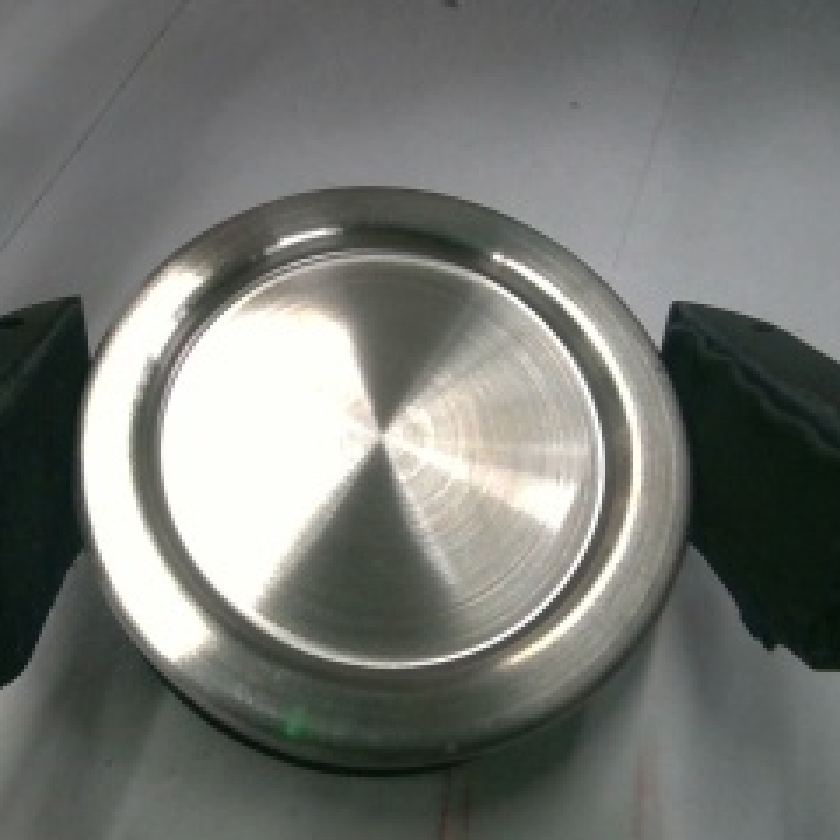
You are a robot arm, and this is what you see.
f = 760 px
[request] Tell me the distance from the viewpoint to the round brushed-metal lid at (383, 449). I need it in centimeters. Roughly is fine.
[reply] 9
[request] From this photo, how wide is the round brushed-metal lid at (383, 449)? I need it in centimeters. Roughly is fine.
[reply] 7
